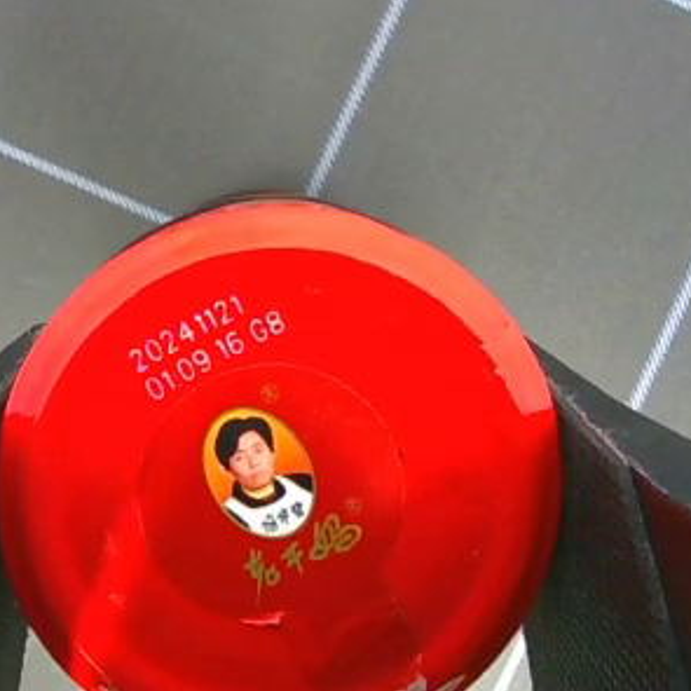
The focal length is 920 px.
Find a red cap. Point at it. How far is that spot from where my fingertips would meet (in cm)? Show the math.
Where the fingertips would meet: at (276, 359), depth ≈ 14.9 cm
Red cap: at (282, 450), depth ≈ 10.3 cm
Ahead = object depth - fingertip depth = 10.3 - 14.9 = -4.6 cm
Right of the fingertips ≈ 0.2 cm
Down from the fingertips ≈ 0.5 cm
Total distance = √(ahead² + right² + down²) = √((-4.6)² + 0.2² + 0.5²) = 4.6 cm
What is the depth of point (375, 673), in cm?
10.4
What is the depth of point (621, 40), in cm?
24.0
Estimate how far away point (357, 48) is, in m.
0.236
